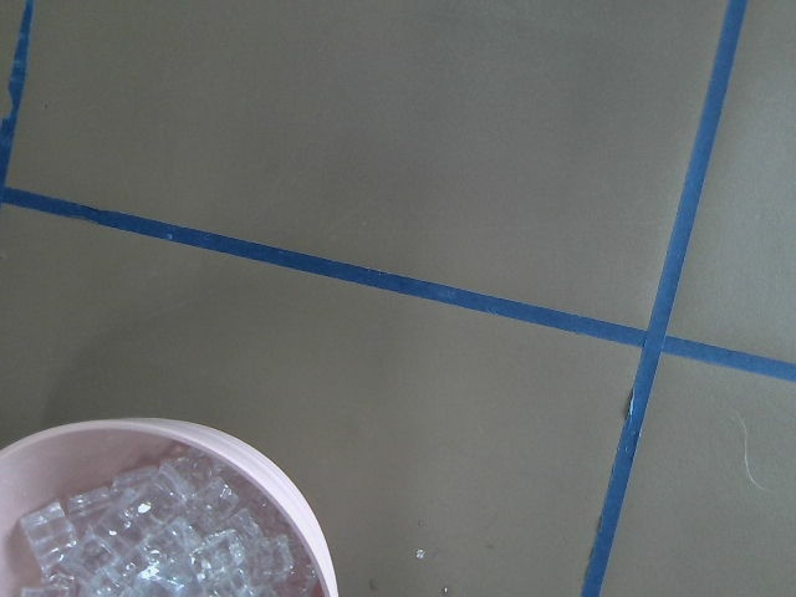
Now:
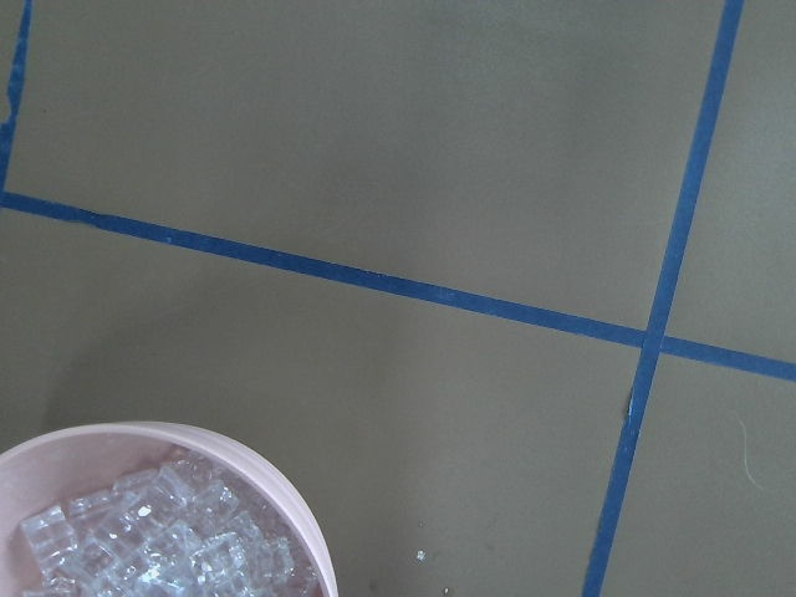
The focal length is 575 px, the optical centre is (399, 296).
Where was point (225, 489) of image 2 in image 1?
[225, 486]
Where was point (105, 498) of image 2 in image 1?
[104, 494]
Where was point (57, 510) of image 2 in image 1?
[57, 507]
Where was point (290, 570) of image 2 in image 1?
[289, 568]
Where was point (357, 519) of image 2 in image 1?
[357, 517]
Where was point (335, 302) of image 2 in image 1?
[336, 300]
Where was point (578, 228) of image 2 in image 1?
[580, 227]
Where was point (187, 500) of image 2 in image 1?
[186, 497]
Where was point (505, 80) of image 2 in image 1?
[508, 78]
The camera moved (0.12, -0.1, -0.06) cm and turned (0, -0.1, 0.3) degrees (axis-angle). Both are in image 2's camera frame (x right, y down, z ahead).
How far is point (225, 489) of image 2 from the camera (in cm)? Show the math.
Match in image 1: (225, 486)
Lens distortion: small
Without the rotation = (225, 486) rotated by (0, 0.1, -0.3) degrees = (227, 487)
Shift in x = 227 - 225 = 2 px, too small to triangulate
Depth by eye ≈ 31.2 cm
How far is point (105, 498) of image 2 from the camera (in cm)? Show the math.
Match in image 1: (104, 494)
Lens distortion: small
Without the rotation = (104, 494) rotated by (0, 0.1, -0.3) degrees = (106, 495)
Shift in y = 495 - 498 = -3 px, too small to triangulate
Depth by eye ≈ 32.2 cm
